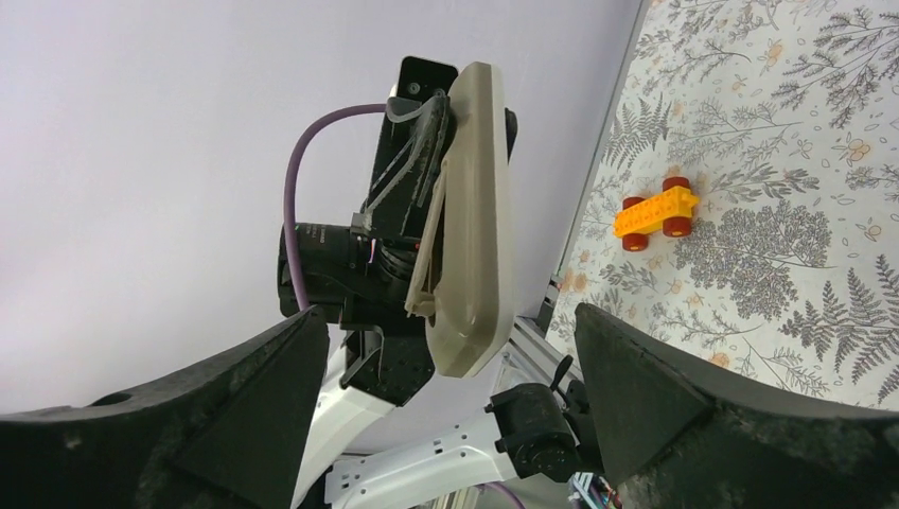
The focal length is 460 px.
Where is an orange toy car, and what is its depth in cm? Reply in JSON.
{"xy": [663, 212], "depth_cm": 48.8}
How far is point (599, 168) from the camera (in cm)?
66.4
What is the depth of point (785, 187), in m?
0.397
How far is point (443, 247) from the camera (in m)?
0.170
